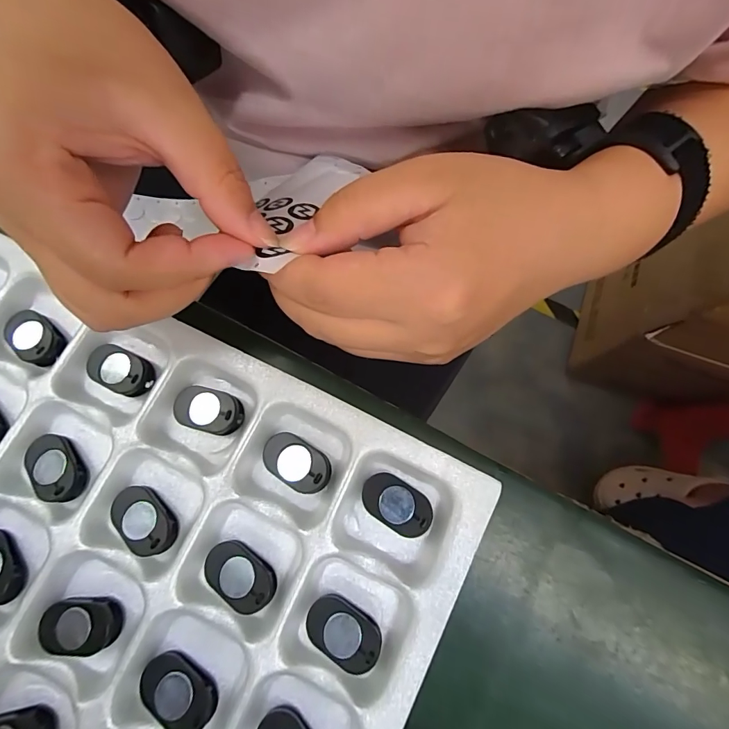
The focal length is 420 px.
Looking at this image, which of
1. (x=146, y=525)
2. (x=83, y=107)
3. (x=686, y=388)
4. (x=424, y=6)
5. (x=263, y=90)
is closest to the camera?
(x=83, y=107)

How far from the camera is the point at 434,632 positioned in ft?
0.512

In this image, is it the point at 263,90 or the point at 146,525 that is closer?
the point at 146,525

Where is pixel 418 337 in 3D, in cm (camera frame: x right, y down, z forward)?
(1.8, -0.9, 14.3)

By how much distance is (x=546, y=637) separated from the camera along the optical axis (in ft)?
0.547

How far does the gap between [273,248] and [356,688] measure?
16.0cm

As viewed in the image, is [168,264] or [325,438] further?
[325,438]

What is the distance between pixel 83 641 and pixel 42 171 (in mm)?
162

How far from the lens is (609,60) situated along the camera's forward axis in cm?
15.9

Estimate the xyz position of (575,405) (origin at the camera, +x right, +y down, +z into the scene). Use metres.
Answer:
(0.464, 0.088, 0.942)

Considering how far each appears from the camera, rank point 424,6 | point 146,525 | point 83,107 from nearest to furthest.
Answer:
point 83,107, point 424,6, point 146,525

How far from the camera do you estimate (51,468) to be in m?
0.174

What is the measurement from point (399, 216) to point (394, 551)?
12.9 cm

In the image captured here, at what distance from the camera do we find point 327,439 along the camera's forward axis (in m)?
0.182

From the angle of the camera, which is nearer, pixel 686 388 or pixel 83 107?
pixel 83 107

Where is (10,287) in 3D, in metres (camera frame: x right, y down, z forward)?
(-0.160, -0.035, 0.188)

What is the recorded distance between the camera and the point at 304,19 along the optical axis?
0.161 meters

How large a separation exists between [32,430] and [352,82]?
7.91 inches

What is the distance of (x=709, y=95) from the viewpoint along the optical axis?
192mm

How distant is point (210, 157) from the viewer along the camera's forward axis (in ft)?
0.444

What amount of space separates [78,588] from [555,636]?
18.7 cm

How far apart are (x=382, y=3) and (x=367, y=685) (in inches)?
9.74

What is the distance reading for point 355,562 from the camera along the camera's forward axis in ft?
0.545
